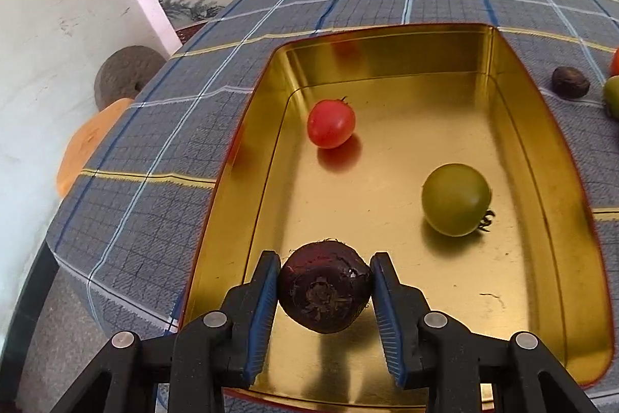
- greater camera distance (the red tomato-like fruit at [331, 119], the green round fruit at [455, 195]): the red tomato-like fruit
- grip width for the red tomato-like fruit at [331, 119]: 3.1 centimeters
